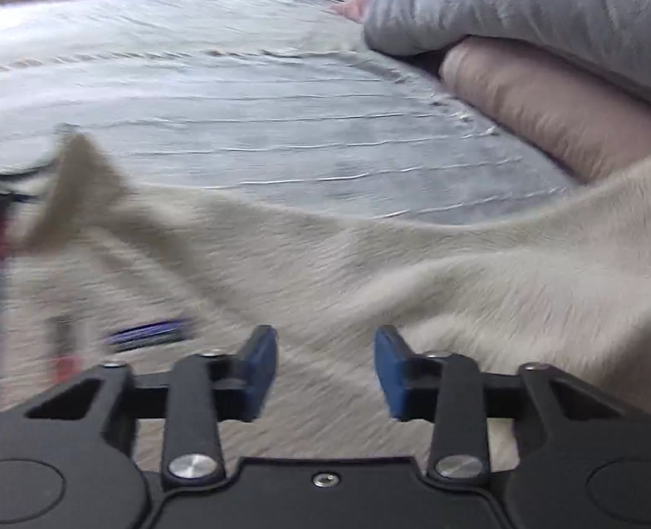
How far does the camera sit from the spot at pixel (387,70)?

About 72.6cm

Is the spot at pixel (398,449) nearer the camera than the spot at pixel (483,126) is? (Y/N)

Y

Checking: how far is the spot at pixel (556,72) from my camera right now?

About 54.6cm

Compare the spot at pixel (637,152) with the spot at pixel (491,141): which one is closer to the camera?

The spot at pixel (637,152)

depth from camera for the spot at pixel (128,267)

About 25.8cm

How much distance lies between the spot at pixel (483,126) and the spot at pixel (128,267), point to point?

About 55.1cm

